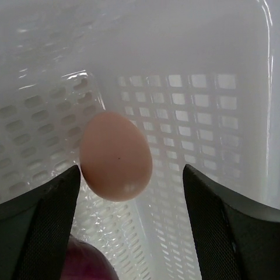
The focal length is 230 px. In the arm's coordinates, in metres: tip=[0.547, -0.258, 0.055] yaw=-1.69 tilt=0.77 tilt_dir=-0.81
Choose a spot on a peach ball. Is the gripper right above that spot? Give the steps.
Peach ball: at (116, 156)
Spot straight below the gripper: (130, 168)
Gap right in the picture ≈ -0.012 m
Gap up in the picture ≈ 0.013 m
Picture right, in the arm's axes = (cos(yaw), sin(yaw)) = (cos(-1.69), sin(-1.69)) = (-0.119, -0.993)
Picture up, in the arm's axes = (-sin(yaw), cos(yaw)) = (0.993, -0.119)
Move = gap right × picture right + gap up × picture up = -0.012 × (-0.119, -0.993) + 0.013 × (0.993, -0.119) = (0.014, 0.010) m
Target = tip + move = (0.547, -0.258) + (0.014, 0.010) = (0.561, -0.248) m
Distance to move = √(0.014² + 0.010²) = 0.017 m
Lined up (within 0.02 m)? 0.017 < 0.02, so yes
